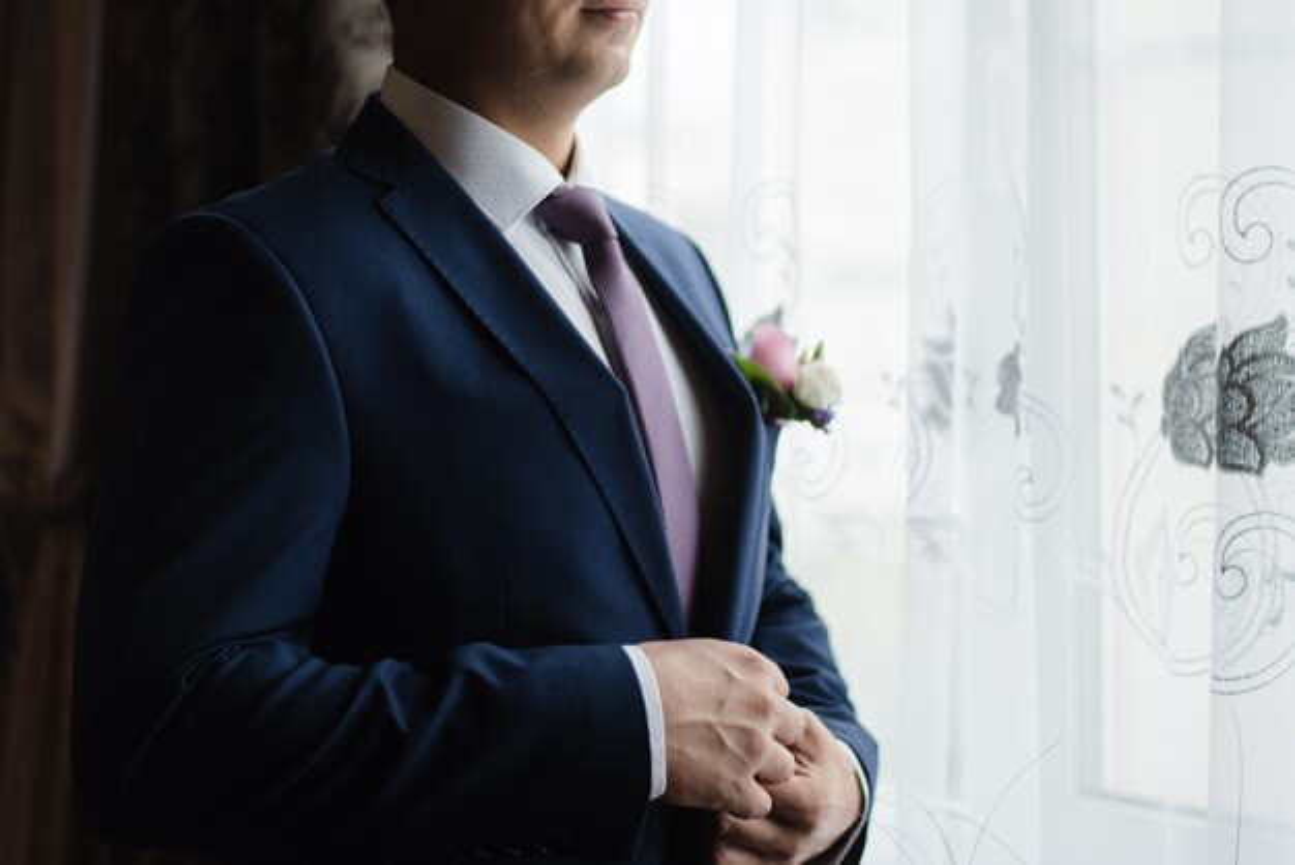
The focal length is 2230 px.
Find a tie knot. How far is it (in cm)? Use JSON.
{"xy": [578, 216], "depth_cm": 144.9}
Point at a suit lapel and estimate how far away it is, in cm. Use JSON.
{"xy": [524, 332], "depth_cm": 136.2}
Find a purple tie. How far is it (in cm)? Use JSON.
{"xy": [636, 365], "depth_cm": 141.8}
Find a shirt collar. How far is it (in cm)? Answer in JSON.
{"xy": [478, 152], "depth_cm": 142.8}
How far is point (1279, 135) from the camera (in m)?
1.414
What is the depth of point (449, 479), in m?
1.328
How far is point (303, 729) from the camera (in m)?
1.256
